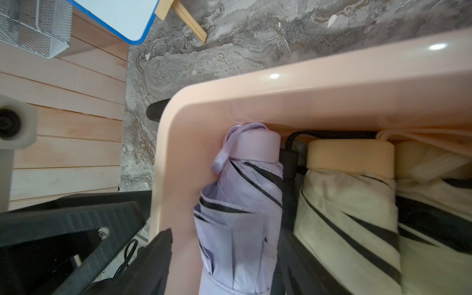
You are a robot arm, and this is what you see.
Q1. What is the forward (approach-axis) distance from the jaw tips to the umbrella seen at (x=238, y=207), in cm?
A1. about 2.8 centimeters

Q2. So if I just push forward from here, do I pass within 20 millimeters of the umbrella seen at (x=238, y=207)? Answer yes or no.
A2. yes

